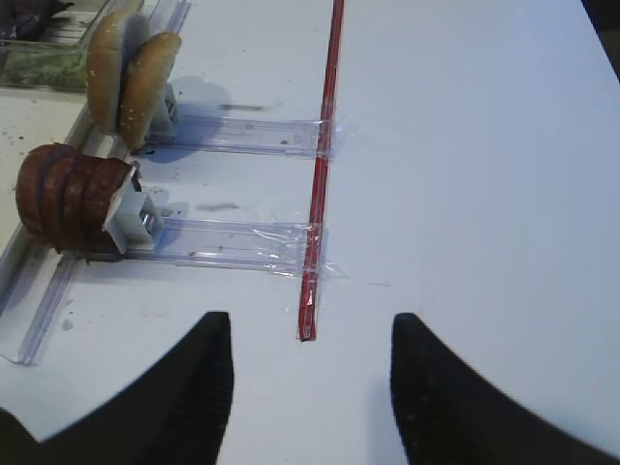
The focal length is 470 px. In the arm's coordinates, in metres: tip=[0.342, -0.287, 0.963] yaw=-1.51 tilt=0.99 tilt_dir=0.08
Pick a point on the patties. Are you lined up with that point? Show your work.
Patties: at (68, 200)
Where the gripper would land if it went straight down: (317, 438)
Error right in the picture ≈ -0.148 m
Error up in the picture ≈ 0.122 m
Picture right, in the arm's axes = (cos(yaw), sin(yaw)) = (cos(-1.51), sin(-1.51)) = (0.061, -0.998)
Picture up, in the arm's axes = (-sin(yaw), cos(yaw)) = (0.998, 0.061)
Move = error right * picture right + error up * picture up = -0.148 * (0.061, -0.998) + 0.122 * (0.998, 0.061) = (0.113, 0.155) m
Target = tip + move = (0.342, -0.287) + (0.113, 0.155) = (0.455, -0.132) m
Length of the move = sqrt(0.113^2 + 0.155^2) = 0.192 m
Lined up (within 0.02 m)? 0.192 >= 0.02, so no
